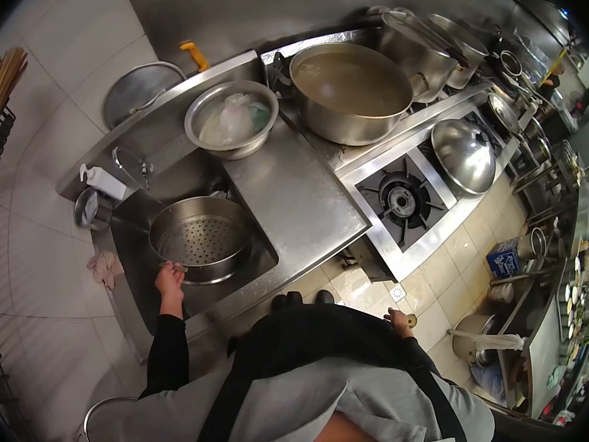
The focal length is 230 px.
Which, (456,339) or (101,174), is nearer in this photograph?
(101,174)

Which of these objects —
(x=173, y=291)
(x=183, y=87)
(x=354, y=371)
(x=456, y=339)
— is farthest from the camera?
(x=456, y=339)

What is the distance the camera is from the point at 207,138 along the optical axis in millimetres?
644

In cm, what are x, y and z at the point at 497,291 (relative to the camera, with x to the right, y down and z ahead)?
(169.1, 56.8, 124.2)

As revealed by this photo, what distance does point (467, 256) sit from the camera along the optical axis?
4.741 ft

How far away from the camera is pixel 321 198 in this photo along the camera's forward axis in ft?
2.342

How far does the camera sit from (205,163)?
37.80 inches

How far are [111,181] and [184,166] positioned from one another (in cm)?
39.3

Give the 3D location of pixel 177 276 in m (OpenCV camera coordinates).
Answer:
(-0.348, 0.167, 0.602)

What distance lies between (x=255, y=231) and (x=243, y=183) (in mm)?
305

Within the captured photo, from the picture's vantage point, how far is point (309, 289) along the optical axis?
1.404 metres

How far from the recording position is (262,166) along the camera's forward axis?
0.736 meters

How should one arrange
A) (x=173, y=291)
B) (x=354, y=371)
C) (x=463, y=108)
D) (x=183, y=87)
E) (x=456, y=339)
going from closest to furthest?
1. (x=354, y=371)
2. (x=173, y=291)
3. (x=183, y=87)
4. (x=463, y=108)
5. (x=456, y=339)

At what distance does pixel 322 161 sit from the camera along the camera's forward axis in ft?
2.404

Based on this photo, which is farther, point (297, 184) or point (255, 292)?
point (297, 184)

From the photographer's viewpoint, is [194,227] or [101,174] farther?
[194,227]

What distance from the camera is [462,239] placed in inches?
58.23

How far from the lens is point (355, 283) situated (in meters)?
1.470

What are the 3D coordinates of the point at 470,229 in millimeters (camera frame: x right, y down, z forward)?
(1514, 67, 1516)

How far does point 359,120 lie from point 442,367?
5.859ft

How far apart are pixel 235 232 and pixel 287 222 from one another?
1.235 ft

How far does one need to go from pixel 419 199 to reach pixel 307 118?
1.801 feet

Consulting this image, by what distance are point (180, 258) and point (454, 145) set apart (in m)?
1.268
